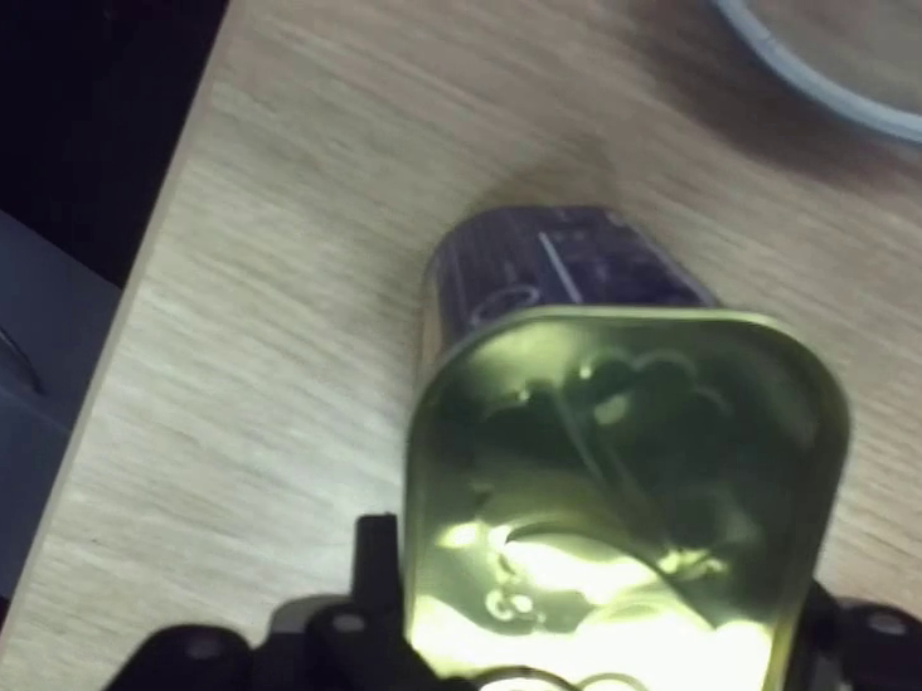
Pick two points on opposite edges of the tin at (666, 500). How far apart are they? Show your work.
True size ≈ 5.9 cm
Endpoints: (407, 468), (826, 521)
Size in the image = sqrt((826 - 407)^2 + (521 - 468)^2) = 422 px
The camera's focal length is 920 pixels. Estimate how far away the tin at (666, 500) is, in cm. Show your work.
Distance from the camera = focal length * true size / size in the image = 920 * 5.9 / 422 = 12.9 cm
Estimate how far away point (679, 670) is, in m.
0.139
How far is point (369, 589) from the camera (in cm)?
13.5
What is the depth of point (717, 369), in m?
0.125
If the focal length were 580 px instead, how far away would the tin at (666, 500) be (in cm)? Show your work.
Distance from the camera = focal length * true size / size in the image = 580 * 5.9 / 422 = 8.1 cm
